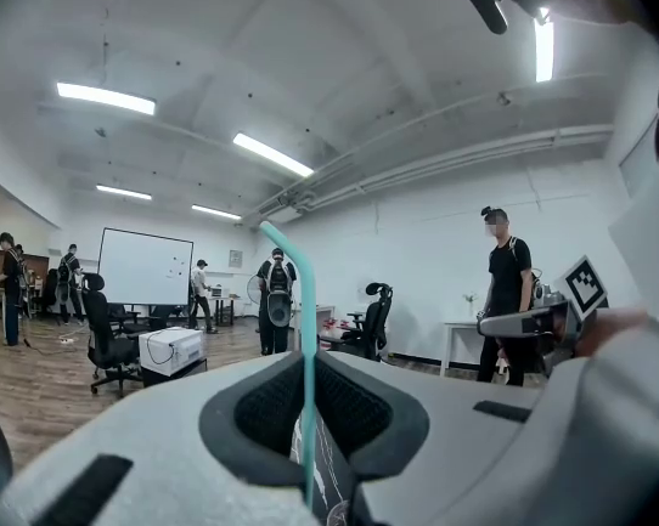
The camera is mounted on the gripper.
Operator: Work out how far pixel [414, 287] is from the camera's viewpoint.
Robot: 2761mm
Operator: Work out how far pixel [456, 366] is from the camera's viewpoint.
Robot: 2183mm
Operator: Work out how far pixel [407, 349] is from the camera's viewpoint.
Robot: 2687mm
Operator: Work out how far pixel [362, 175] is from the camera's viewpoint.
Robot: 3411mm
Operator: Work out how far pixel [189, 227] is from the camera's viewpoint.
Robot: 4093mm
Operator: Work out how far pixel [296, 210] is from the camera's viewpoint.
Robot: 4218mm
